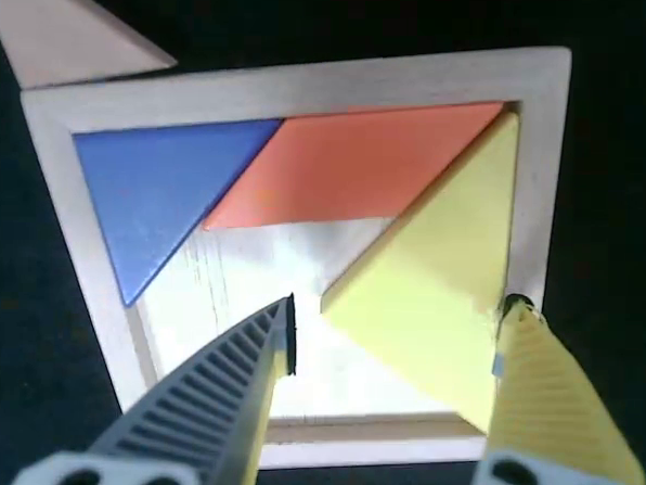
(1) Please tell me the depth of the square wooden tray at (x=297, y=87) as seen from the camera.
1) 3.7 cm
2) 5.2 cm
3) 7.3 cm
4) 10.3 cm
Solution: 4
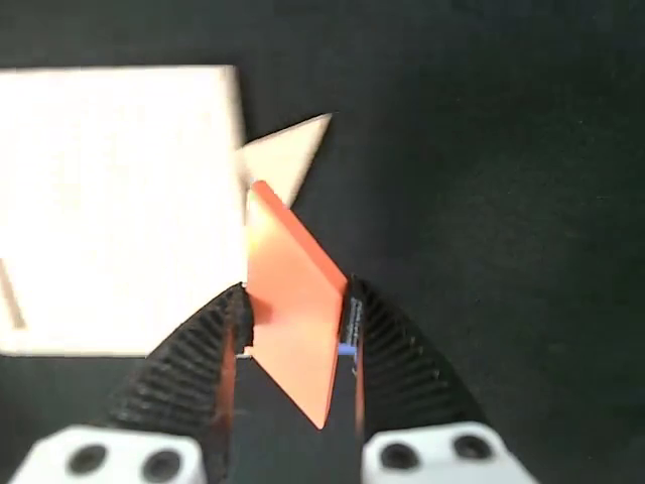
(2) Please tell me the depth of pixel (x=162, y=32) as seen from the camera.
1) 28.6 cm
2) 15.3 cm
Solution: 2
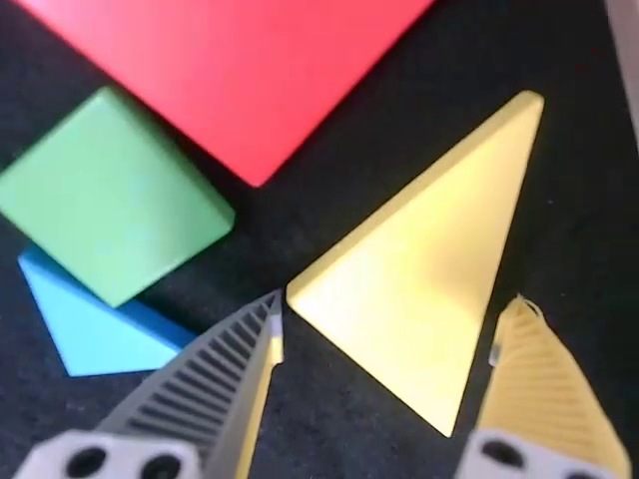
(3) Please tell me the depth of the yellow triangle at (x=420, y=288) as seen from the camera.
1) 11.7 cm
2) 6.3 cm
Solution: 1
